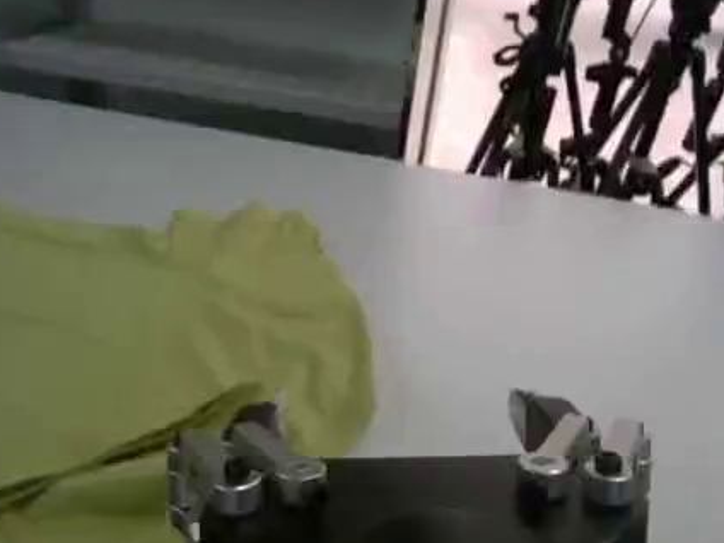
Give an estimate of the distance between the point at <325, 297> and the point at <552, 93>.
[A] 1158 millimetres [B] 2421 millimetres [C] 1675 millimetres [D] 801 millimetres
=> [D]
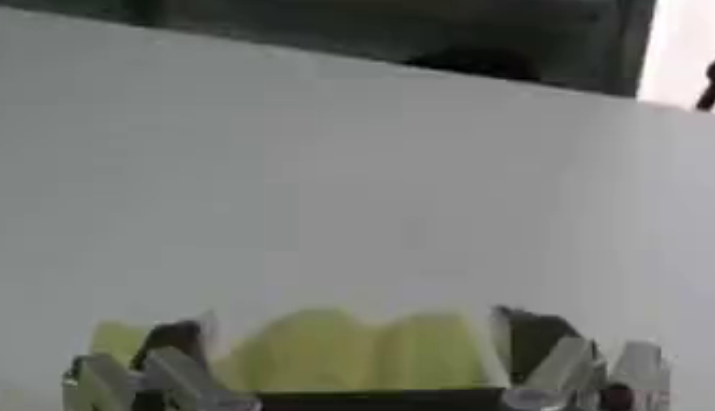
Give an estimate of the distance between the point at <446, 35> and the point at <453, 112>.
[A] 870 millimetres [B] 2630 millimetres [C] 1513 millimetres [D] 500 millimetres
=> [A]
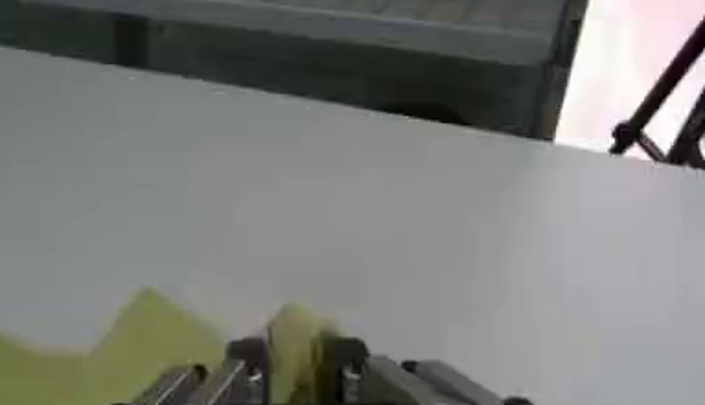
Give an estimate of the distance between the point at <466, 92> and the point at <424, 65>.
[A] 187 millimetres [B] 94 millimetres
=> [B]
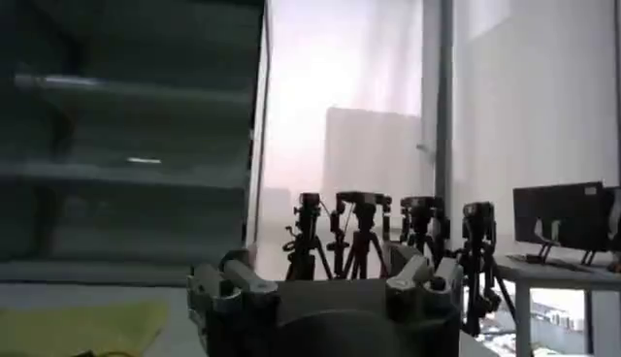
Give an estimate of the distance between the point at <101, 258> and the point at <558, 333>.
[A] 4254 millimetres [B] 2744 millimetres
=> [B]
